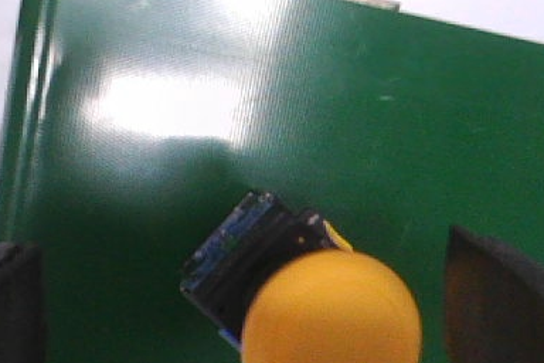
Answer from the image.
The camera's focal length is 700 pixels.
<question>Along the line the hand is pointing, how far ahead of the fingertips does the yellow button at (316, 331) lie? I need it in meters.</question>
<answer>Around 0.014 meters to go.</answer>
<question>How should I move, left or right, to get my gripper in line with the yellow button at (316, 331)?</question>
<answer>The answer is right.</answer>
